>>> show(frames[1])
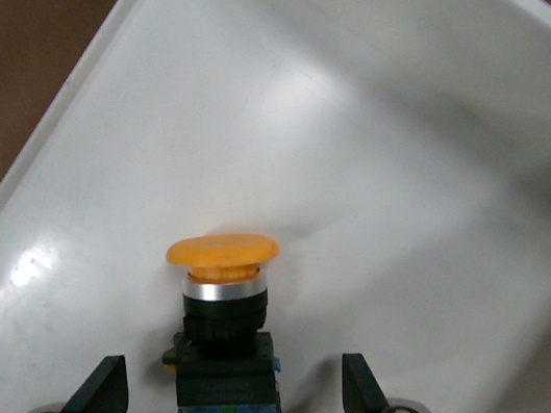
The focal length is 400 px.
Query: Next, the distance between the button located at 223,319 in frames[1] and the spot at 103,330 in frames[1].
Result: around 0.062 metres
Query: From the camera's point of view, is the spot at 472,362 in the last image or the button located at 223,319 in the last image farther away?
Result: the spot at 472,362 in the last image
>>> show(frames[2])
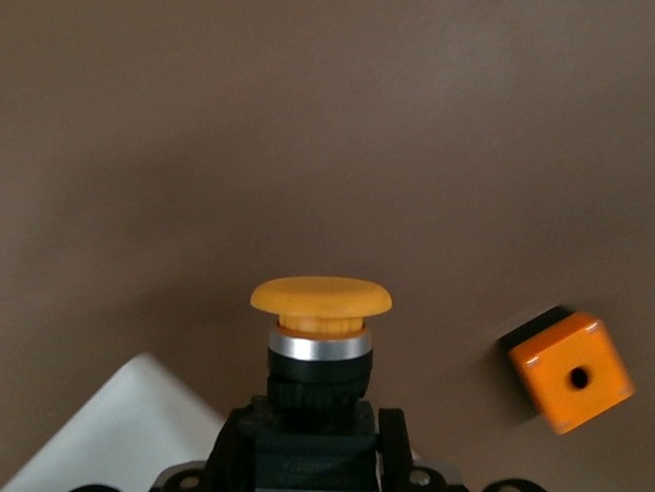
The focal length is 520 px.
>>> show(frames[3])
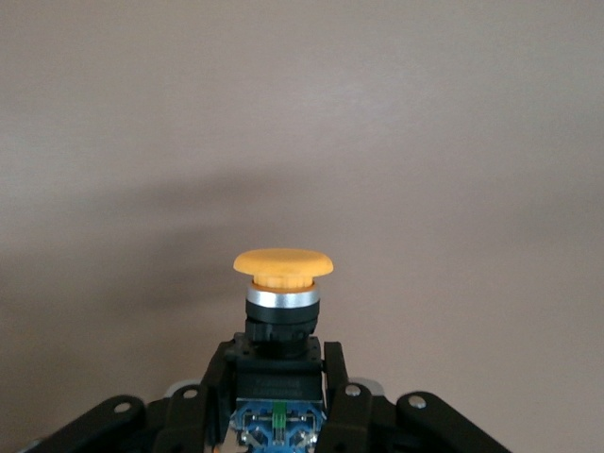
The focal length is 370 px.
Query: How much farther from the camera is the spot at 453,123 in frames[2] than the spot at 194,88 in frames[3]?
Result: 0.100 metres
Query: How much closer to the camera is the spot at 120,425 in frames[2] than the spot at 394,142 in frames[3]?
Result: 0.123 metres
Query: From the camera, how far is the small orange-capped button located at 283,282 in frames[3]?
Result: around 0.153 metres
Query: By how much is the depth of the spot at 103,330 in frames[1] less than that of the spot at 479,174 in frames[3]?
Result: 0.237 metres
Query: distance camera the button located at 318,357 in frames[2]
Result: around 0.135 metres
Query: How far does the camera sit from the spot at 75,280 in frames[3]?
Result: around 0.401 metres
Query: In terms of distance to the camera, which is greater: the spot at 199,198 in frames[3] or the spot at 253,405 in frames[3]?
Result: the spot at 199,198 in frames[3]
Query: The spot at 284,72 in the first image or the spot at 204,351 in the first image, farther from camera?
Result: the spot at 284,72 in the first image
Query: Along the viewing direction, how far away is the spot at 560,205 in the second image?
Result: around 0.474 metres
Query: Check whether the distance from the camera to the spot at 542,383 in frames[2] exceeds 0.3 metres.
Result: yes
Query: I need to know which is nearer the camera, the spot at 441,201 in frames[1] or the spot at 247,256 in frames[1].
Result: the spot at 247,256 in frames[1]
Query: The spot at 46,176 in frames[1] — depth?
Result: around 0.153 metres
